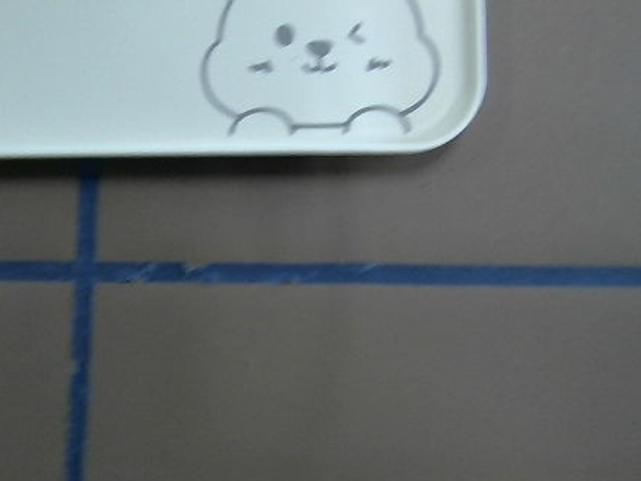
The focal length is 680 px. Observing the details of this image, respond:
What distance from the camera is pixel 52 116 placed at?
0.32 m

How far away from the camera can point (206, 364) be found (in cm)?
31.8

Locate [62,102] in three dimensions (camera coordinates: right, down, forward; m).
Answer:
(-0.125, -0.067, 0.323)

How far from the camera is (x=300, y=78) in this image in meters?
0.33

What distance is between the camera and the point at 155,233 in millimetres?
322

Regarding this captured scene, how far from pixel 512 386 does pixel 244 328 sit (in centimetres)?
12.7

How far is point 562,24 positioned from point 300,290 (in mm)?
181

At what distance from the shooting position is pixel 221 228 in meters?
0.32

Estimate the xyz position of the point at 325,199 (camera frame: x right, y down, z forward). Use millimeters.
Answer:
(2, -20, 327)

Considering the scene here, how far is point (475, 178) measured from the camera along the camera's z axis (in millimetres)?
331

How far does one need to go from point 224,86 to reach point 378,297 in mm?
126

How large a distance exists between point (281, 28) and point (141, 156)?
0.09 m

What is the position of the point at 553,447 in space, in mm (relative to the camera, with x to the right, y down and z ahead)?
(107, 96, 322)

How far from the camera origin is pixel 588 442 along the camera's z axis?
0.32 metres

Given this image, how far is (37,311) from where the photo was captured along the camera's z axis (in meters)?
0.32

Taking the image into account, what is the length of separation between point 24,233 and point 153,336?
81mm

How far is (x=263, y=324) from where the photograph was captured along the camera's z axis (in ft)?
1.05
